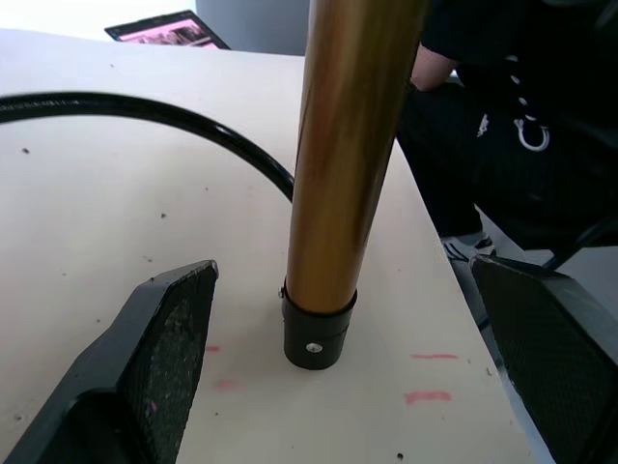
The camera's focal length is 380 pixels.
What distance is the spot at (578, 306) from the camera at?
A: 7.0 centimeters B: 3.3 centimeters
A: 7.0 centimeters

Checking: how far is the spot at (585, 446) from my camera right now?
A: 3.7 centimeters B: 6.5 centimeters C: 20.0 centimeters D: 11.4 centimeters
B: 6.5 centimeters

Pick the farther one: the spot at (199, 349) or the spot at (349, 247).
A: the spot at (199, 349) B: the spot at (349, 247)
B: the spot at (349, 247)

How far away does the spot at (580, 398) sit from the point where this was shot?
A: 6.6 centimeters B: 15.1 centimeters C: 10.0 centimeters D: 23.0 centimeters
A: 6.6 centimeters

